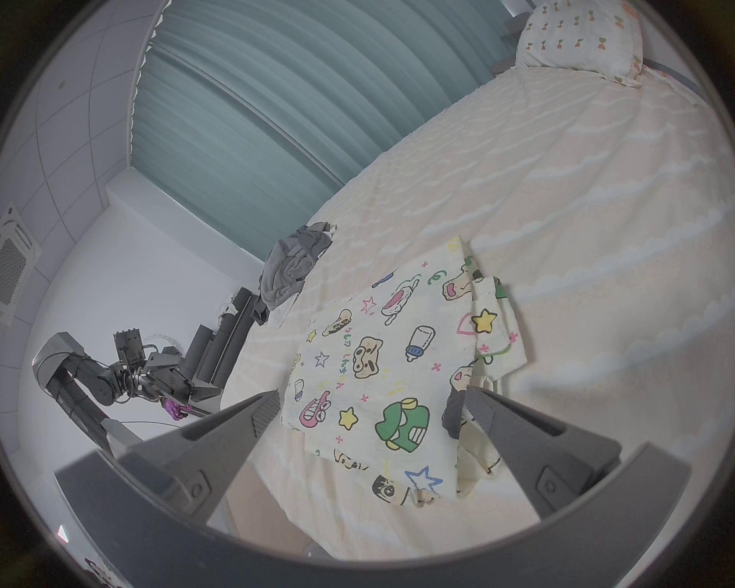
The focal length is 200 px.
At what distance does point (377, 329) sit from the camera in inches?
8.66

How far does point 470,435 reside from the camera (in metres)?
0.106

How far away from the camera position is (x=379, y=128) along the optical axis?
1.079 m

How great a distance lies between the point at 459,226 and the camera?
0.816ft

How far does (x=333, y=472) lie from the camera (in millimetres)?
183

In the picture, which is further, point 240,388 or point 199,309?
point 199,309

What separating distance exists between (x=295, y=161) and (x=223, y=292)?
1765 mm

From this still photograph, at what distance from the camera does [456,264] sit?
186mm

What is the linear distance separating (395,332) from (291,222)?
199.3cm

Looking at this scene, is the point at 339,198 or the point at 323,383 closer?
the point at 323,383

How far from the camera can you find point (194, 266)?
187.6 centimetres

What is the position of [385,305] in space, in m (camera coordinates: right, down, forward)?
(0.022, 0.011, 0.234)

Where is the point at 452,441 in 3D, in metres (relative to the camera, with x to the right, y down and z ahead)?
(0.053, 0.090, 0.100)

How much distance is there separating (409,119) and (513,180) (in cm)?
125.4

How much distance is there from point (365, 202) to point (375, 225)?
0.250 meters

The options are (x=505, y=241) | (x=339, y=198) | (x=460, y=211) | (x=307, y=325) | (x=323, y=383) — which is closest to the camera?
(x=505, y=241)

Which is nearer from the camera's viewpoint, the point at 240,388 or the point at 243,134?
the point at 240,388

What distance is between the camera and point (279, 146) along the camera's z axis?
48.10 inches

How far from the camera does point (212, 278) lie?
6.630 feet

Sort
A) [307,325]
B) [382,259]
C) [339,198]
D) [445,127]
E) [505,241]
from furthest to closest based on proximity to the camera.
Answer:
[339,198], [445,127], [307,325], [382,259], [505,241]

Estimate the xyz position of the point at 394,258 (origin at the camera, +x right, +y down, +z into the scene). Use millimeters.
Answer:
(47, -62, 324)

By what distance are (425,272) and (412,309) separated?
4.7 centimetres

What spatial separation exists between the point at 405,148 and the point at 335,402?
920 millimetres
